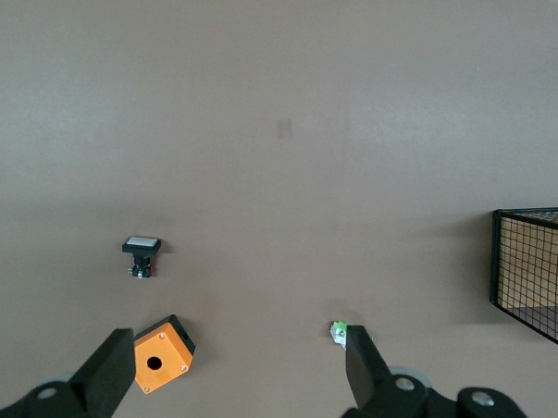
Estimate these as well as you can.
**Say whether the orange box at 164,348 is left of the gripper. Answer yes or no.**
Yes

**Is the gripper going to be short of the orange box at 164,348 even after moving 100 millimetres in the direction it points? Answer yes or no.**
Yes

